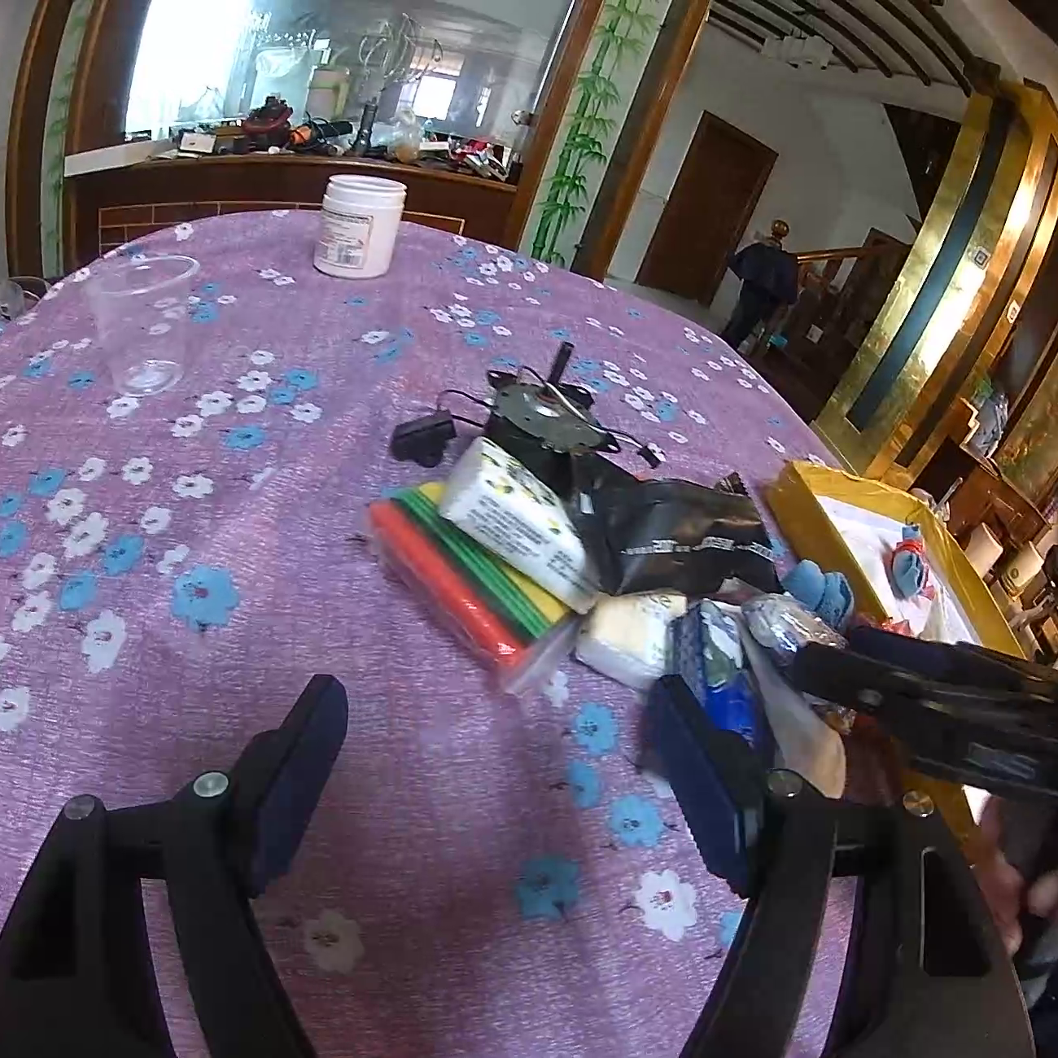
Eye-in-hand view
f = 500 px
farther from viewpoint the patterned white tissue pack at (497, 501) vs the white jar	the white jar
required jaw opening for the black pouch at (651, 534)	0.048 metres
the black pouch at (651, 534) range from camera	0.194 metres
